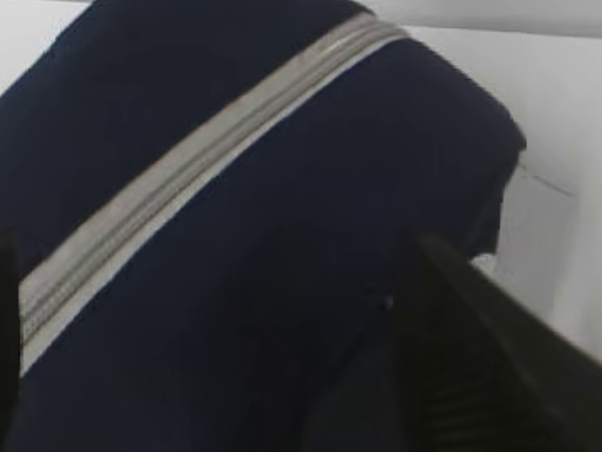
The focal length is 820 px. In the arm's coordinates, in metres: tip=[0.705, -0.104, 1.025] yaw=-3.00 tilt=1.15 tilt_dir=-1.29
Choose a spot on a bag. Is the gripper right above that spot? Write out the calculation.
Bag: at (223, 300)
Spot straight below the gripper: (290, 428)
Gap right in the image ≈ -0.010 m
Gap up in the image ≈ 0.024 m
Image right, in the arm's axes = (cos(yaw), sin(yaw)) = (cos(-3.00), sin(-3.00)) = (-0.990, -0.141)
Image up, in the arm's axes = (-sin(yaw), cos(yaw)) = (0.141, -0.990)
Move = gap right * image right + gap up * image up = -0.010 * (-0.990, -0.141) + 0.024 * (0.141, -0.990) = (0.013, -0.022) m
New position = tip + move = (0.705, -0.104) + (0.013, -0.022) = (0.718, -0.126) m
Distance to move = sqrt(0.013^2 + (-0.022)^2) = 0.026 m
Lined up (within 0.02 m)? 0.026 >= 0.02, so no
